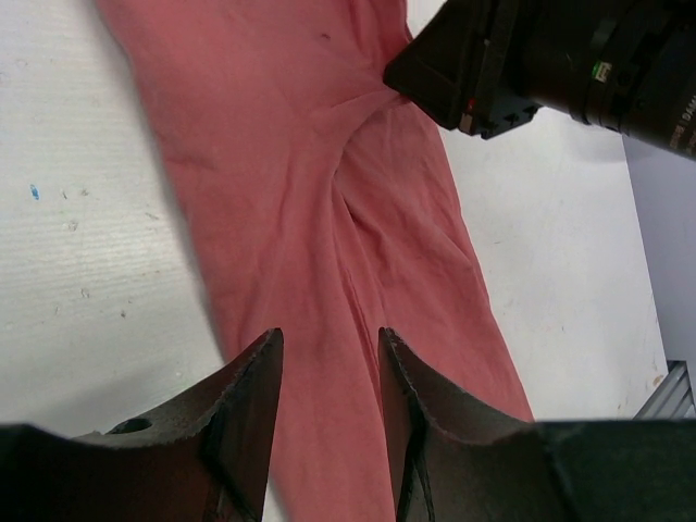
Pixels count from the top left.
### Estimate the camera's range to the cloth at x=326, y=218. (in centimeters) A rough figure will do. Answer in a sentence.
The estimated depth of the cloth at x=326, y=218 from the camera is 25 centimetres.

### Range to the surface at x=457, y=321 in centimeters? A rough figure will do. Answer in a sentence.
The surface at x=457, y=321 sits 33 centimetres from the camera.

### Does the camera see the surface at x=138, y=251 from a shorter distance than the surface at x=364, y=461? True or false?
True

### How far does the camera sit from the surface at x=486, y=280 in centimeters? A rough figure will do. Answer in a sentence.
The surface at x=486, y=280 sits 38 centimetres from the camera.

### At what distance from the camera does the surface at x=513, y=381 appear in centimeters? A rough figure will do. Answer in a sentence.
The z-distance from the camera to the surface at x=513, y=381 is 36 centimetres.

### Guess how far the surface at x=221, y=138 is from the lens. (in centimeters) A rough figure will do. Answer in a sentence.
The range from the camera to the surface at x=221, y=138 is 22 centimetres.

